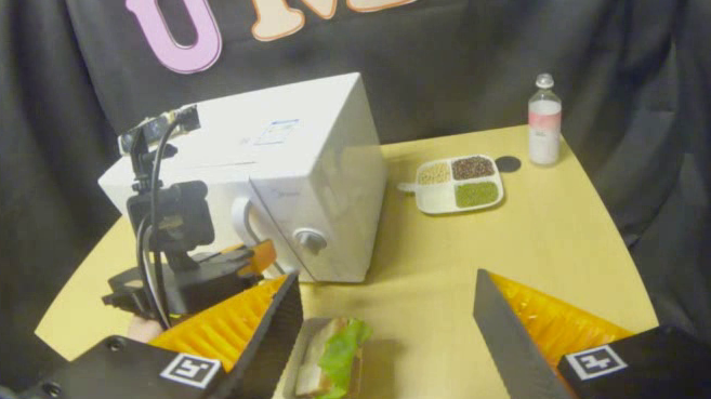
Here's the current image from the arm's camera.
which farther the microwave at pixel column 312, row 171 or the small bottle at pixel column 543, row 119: small bottle
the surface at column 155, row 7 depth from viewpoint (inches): 24
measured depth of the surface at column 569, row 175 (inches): 21
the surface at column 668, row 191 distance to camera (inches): 25
